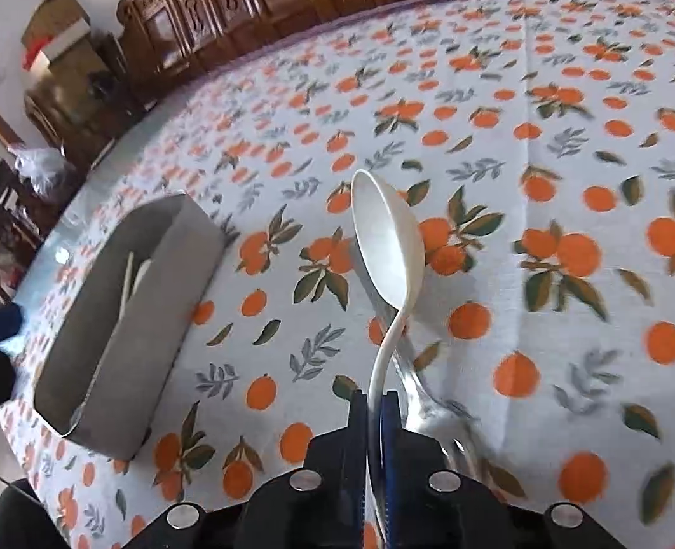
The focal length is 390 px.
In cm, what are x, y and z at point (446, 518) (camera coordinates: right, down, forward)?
(2.1, 4.9, 6.6)

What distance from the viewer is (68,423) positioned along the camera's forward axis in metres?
0.27

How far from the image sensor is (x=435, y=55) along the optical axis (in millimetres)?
378

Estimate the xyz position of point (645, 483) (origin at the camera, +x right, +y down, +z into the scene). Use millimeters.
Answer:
(117, 78, 99)

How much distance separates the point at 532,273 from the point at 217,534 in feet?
0.57

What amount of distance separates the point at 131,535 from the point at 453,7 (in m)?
0.72

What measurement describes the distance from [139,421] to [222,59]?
165.3 centimetres

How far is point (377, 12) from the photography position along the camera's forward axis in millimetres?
1002

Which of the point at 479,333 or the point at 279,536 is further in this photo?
the point at 479,333

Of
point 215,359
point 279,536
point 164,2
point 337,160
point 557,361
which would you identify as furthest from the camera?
point 164,2

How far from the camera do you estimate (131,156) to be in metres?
0.74

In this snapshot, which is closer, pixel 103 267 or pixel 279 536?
pixel 279 536

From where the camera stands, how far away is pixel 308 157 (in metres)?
0.34

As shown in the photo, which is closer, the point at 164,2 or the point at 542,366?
the point at 542,366

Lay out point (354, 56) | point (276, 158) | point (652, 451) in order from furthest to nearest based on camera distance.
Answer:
point (354, 56), point (276, 158), point (652, 451)

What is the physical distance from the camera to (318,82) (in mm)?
463

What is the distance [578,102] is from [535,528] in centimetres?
29.5

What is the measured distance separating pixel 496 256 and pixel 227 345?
174 mm

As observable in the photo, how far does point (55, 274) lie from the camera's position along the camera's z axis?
57.5cm

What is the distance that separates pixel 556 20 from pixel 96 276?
571mm

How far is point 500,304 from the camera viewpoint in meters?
0.18

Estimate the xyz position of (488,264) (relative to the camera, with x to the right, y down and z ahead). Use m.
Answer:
(0.078, -0.006, 0.193)

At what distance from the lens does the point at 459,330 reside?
0.18m
